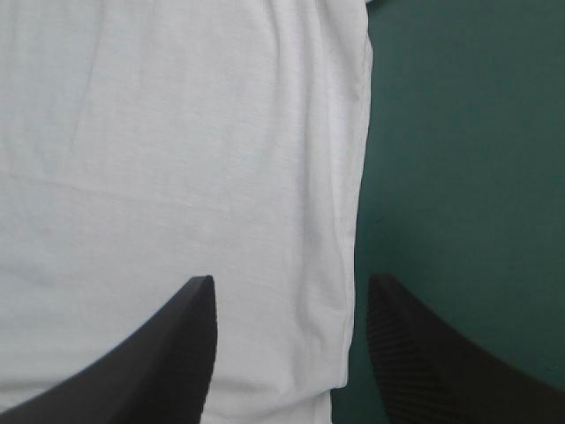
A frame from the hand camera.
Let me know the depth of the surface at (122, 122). Around 33.1 cm
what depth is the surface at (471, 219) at Around 28.8 cm
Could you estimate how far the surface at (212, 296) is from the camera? Around 11.7 cm
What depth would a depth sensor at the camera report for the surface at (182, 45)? Around 31.7 cm
